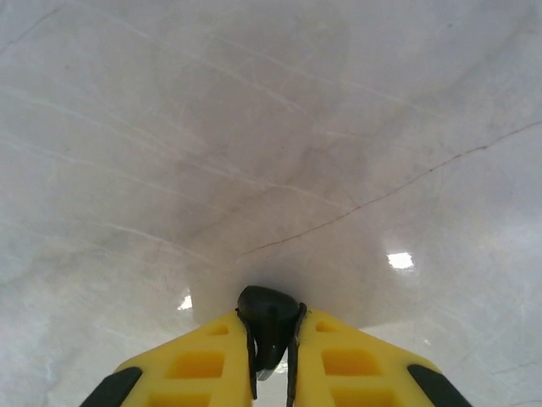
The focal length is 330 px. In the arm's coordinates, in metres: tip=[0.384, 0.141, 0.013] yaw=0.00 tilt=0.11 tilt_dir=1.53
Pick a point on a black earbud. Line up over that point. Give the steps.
Black earbud: at (268, 316)
Where the gripper would land: (272, 330)
Gap right in the picture ≈ -0.001 m
Gap up in the picture ≈ 0.012 m
Picture right, in the arm's axes = (cos(yaw), sin(yaw)) = (cos(0.00), sin(0.00)) = (1.000, 0.000)
Picture up, in the arm's axes = (-sin(yaw), cos(yaw)) = (0.000, 1.000)
Move = gap right × picture right + gap up × picture up = -0.001 × (1.000, 0.000) + 0.012 × (0.000, 1.000) = (-0.001, 0.012) m
New position = tip + move = (0.384, 0.141) + (-0.001, 0.012) = (0.383, 0.153) m
Length of the move = √((-0.001)² + 0.012²) = 0.012 m
Lined up already (within 0.02 m)? 0.012 < 0.02, so yes
